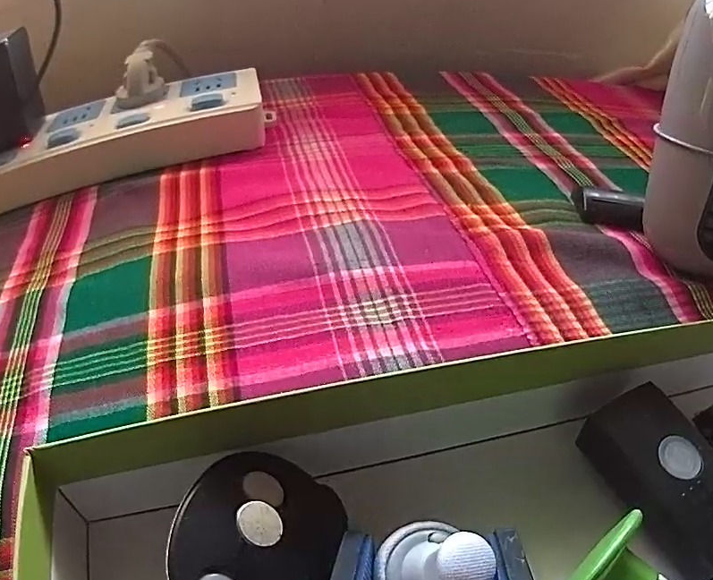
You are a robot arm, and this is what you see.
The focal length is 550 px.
The depth at the point at (x=216, y=244) is 0.221 metres.
The distance between the lens and the point at (x=161, y=387) is 0.164 metres.
From the camera's viewpoint, the closer of the point at (x=253, y=380) and the point at (x=312, y=255) is the point at (x=253, y=380).
